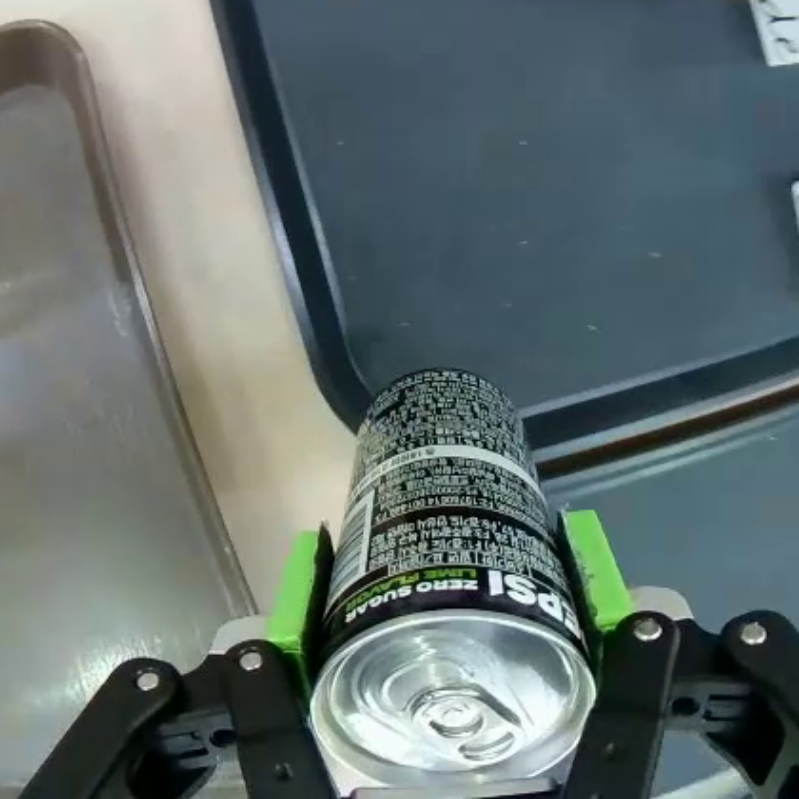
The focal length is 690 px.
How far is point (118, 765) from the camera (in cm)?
7.8
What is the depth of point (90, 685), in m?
0.30
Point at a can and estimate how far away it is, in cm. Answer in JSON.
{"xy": [446, 550], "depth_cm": 11.0}
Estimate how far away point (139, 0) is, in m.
0.22
